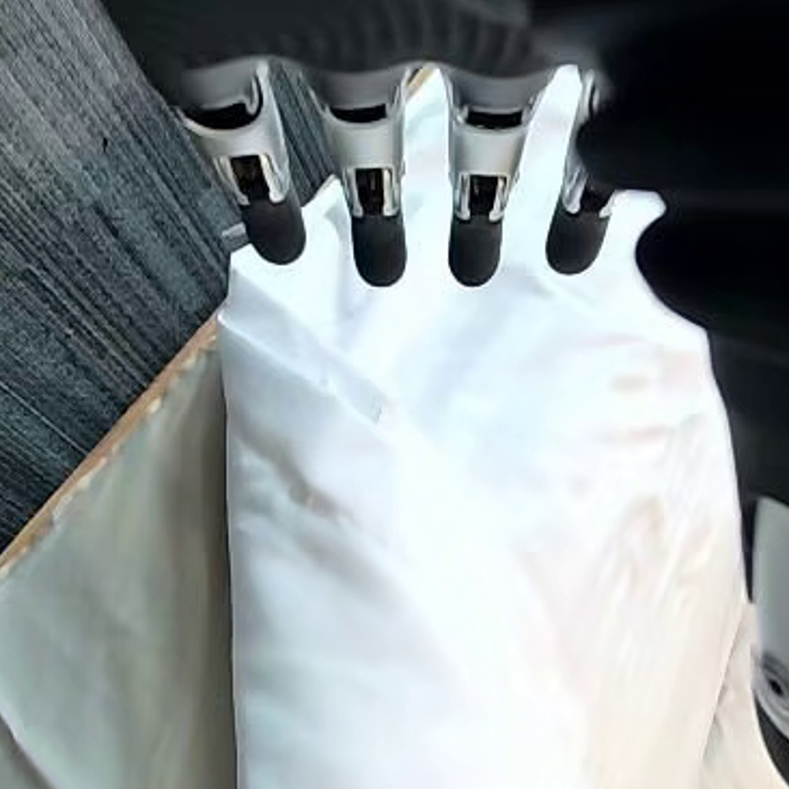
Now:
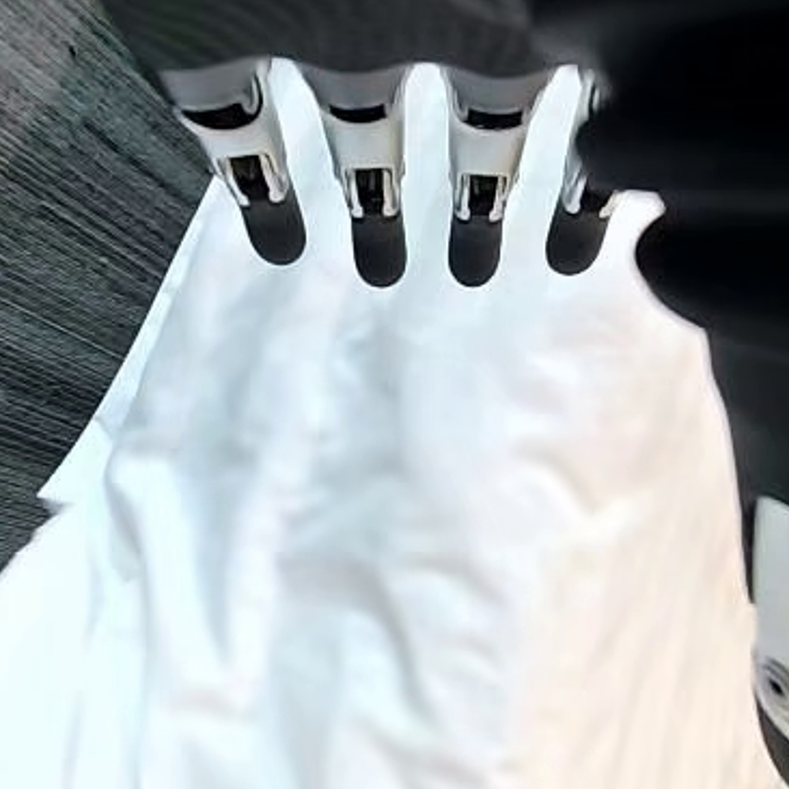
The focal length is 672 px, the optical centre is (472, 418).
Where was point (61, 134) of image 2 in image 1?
[69, 210]
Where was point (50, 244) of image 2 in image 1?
[23, 306]
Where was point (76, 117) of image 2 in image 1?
[88, 199]
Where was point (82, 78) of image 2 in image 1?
[106, 167]
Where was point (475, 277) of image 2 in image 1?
on the gripper
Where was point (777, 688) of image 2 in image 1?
on the gripper
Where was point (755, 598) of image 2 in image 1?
on the gripper
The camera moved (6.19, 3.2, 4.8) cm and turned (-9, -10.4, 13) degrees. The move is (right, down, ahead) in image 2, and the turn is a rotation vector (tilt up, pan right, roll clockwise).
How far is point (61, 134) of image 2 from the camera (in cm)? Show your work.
Same point in image 1: (69, 210)
Lens distortion: small
Without the rotation = (69, 210) rotated by (9, 10.4, -13) degrees = (159, 195)
Shift in x = 159 - 61 = 98 px
Pixels from centre = 159 - 472 = -313 px
Depth = (focal length × move right - pixels from centre × move ahead) / shift = (672 × 6.19 - (-313) × 4.8) / 98 = (4159.68 - (-1502.4)) / 98 = 5662.08 / 98 = 57.8 cm
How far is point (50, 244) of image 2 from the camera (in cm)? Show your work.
Same point in image 1: (23, 306)
Lens distortion: small
Without the rotation = (23, 306) rotated by (9, 10.4, -13) degrees = (149, 296)
Shift in x = 149 - 50 = 99 px
Pixels from centre = 149 - 472 = -323 px
Depth = (focal length × move right - pixels from centre × move ahead) / shift = (672 × 6.19 - (-323) × 4.8) / 99 = (4159.68 - (-1550.4)) / 99 = 5710.08 / 99 = 57.7 cm
